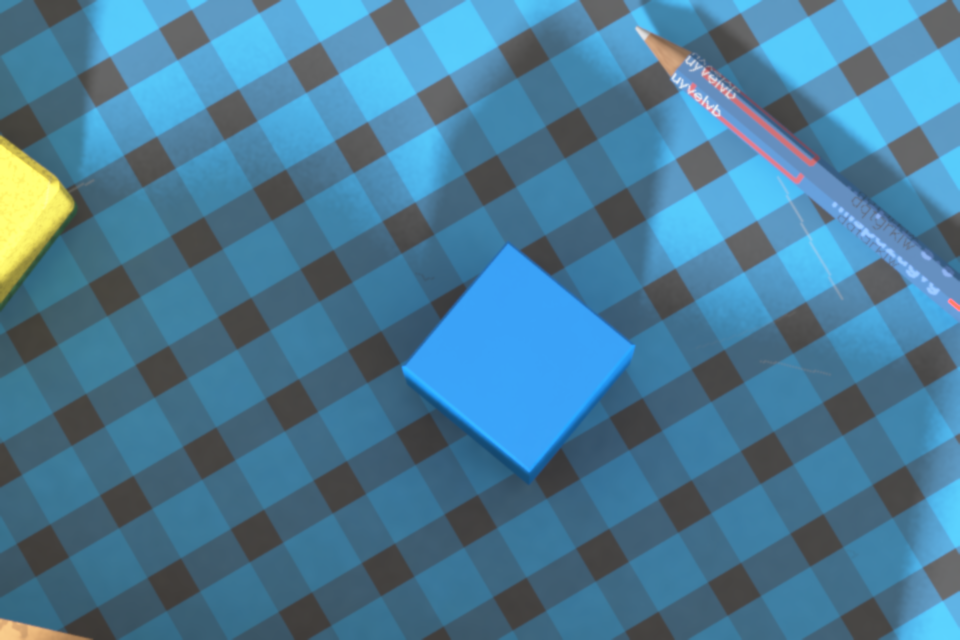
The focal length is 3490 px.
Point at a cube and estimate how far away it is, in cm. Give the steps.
Location: (518, 362)
Edges: (462, 429), (573, 295)
Size in the image = √((573 − 462)² + (429 − 295)²) = 174 px
Real size ≈ 4.3 cm
Distance = focal length × real size ÷ size in the image = 3490 × 4.3 ÷ 174 = 86.2 cm
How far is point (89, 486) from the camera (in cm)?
87.4
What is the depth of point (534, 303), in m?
0.839
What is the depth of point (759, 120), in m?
0.875
